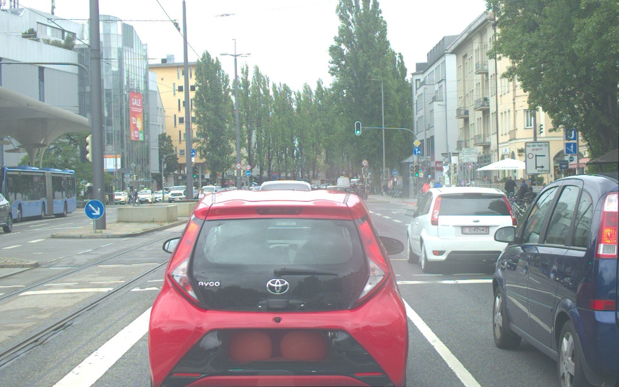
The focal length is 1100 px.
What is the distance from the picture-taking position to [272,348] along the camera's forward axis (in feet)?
21.5

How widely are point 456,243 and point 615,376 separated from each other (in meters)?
11.0

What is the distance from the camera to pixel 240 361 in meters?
6.45

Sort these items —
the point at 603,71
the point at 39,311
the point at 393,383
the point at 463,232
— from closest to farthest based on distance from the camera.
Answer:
the point at 393,383
the point at 39,311
the point at 463,232
the point at 603,71

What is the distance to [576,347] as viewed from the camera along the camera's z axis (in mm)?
7430

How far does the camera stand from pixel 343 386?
6.41 meters

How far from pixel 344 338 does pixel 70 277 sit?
12.6 m

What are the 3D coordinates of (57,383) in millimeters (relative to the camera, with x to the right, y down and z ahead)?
(-1880, 1449, 8305)

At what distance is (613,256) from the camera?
6920 millimetres

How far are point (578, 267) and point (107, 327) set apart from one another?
5.88 meters

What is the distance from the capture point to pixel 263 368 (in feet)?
21.1

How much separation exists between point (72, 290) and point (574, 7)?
27274 millimetres

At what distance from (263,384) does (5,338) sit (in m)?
5.01

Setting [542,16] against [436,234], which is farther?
[542,16]

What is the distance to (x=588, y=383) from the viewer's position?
7106mm

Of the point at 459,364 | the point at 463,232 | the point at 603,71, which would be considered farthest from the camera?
the point at 603,71

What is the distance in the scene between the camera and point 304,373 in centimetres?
648

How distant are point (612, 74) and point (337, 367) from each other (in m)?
34.2

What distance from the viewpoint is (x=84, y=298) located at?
47.6ft

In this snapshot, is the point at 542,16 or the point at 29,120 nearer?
the point at 542,16

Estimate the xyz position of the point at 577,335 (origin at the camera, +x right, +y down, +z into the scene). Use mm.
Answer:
(1801, 964, 7355)

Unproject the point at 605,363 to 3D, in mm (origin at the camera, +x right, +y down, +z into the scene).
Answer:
(1870, 1085, 6933)

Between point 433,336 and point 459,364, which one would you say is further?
point 433,336
